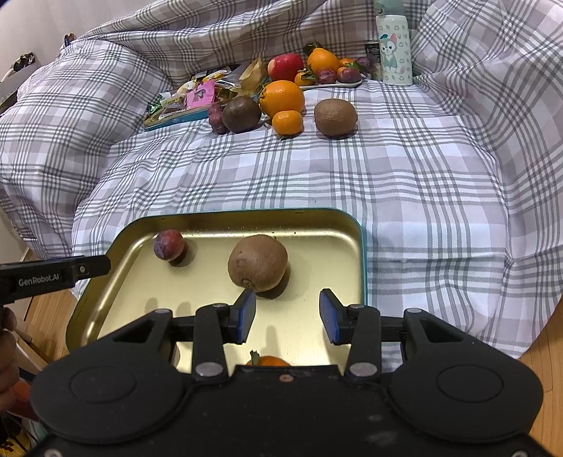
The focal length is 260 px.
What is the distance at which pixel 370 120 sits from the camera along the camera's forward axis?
0.35 m

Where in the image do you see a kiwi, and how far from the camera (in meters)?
(257,263), 0.217 meters

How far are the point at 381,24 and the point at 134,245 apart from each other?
0.57m

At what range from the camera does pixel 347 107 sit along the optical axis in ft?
1.05

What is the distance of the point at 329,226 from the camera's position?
0.27 metres

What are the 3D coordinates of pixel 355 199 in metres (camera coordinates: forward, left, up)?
(0.267, -0.070, 0.033)

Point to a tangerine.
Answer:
(269, 360)

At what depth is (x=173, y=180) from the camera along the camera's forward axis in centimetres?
37.6

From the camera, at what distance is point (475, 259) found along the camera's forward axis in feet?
0.70

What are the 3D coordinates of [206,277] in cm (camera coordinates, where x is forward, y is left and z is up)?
(27.4, 8.8, -5.0)

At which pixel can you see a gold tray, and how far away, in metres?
(316, 225), 0.271 metres

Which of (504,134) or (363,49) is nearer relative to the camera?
(504,134)

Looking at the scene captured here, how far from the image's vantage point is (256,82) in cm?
48.4

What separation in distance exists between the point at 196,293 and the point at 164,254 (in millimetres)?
59

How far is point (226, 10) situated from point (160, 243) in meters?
0.59

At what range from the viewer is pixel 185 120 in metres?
0.50

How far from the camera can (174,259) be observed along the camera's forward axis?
30.0 centimetres

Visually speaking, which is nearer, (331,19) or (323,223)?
(323,223)

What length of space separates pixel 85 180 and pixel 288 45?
558 millimetres

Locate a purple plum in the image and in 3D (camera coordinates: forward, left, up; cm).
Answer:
[169, 245], at (27.8, 13.5, -1.6)

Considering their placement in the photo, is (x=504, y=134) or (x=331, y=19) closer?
(x=504, y=134)
